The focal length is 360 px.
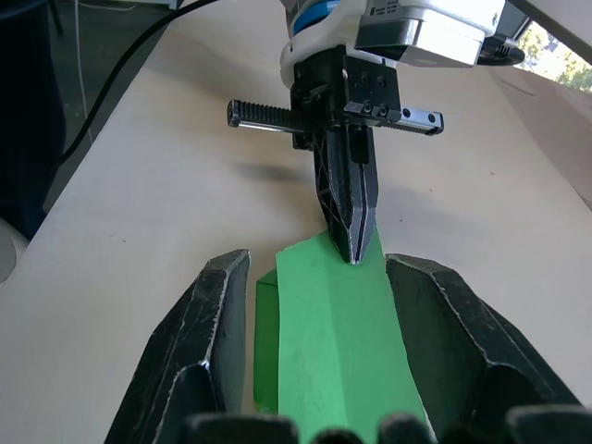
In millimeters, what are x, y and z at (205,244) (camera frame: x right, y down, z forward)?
(-42, 12, 169)

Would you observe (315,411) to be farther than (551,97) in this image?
No

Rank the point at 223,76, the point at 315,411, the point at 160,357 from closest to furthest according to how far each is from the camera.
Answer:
the point at 160,357 < the point at 315,411 < the point at 223,76

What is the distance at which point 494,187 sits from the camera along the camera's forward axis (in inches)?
11.07

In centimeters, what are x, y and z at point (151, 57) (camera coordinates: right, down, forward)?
(-10.3, -11.4, 25.3)

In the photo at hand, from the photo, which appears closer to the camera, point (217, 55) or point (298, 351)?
point (298, 351)

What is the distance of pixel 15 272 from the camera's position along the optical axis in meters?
0.133

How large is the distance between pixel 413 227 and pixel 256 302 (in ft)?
0.365

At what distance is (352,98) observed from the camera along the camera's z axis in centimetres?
15.9

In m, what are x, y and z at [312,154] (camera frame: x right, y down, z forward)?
(0.010, -0.043, 0.241)

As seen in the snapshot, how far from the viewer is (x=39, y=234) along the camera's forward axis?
147mm

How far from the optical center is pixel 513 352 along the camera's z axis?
0.197 ft

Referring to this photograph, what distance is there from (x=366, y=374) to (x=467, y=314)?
0.289 feet

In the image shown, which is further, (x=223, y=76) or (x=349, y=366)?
(x=223, y=76)

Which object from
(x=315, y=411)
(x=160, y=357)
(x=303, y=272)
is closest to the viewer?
(x=160, y=357)

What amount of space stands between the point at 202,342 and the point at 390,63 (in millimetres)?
162

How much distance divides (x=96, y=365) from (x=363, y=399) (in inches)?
3.79

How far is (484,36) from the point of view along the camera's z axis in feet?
0.413

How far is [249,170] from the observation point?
0.212m

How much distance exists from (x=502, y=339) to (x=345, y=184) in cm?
11.5

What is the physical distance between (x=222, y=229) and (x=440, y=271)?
0.396 feet

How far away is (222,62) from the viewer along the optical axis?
0.905ft

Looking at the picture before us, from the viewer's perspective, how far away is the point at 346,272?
172 mm
